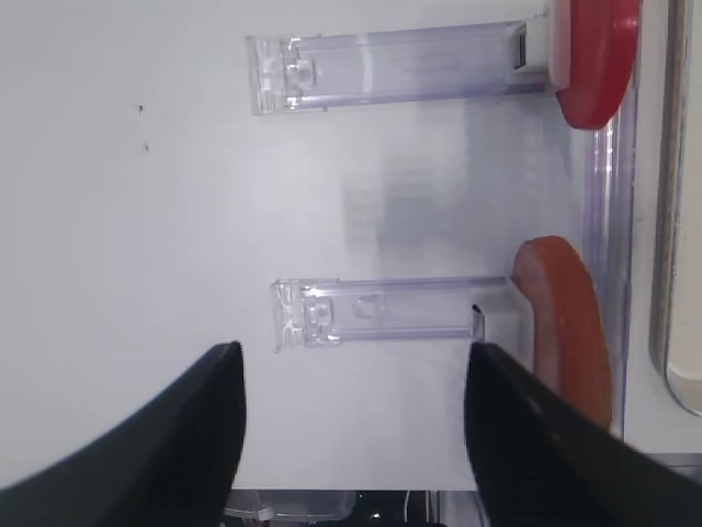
1. How far away does pixel [675, 384] sit from the point where this was shot?
A) 63.0 cm
B) 13.4 cm
C) 29.1 cm
D) 6.2 cm
C
2. For this image, determine the depth of pixel [376, 204].
A) 28.6 cm
B) 19.1 cm
A
3. Has pixel [303, 311] got more than 10 cm of space between it and the camera?
A) Yes
B) No
A
4. What's the depth to pixel [384, 94]?
A) 50.2 cm
B) 166.2 cm
C) 27.6 cm
D) 91.3 cm
C
5. How distant is pixel [376, 204] from pixel [315, 287]?
A) 5.7 cm
B) 27.5 cm
C) 12.5 cm
A
